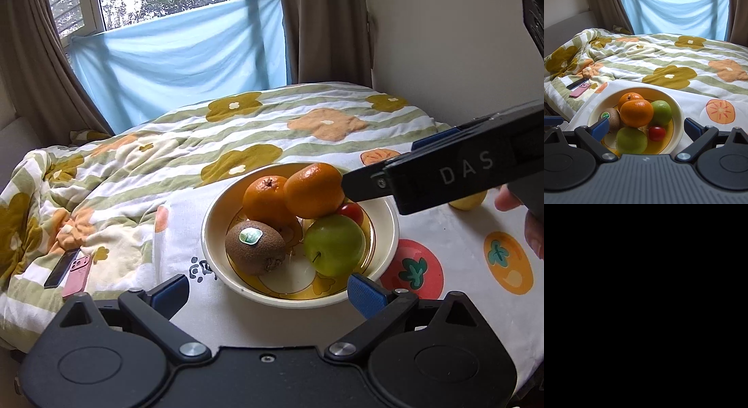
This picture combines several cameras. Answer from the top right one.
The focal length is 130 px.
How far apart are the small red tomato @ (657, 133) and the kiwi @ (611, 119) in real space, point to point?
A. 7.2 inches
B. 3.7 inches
B. 3.7 inches
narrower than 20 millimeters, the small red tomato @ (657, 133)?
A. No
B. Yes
A. No
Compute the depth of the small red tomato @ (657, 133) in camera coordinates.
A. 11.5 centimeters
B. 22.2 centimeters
B. 22.2 centimeters
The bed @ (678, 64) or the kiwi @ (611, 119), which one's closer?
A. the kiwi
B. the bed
A. the kiwi
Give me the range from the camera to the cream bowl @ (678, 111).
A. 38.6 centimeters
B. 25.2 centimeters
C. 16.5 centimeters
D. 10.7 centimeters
B. 25.2 centimeters
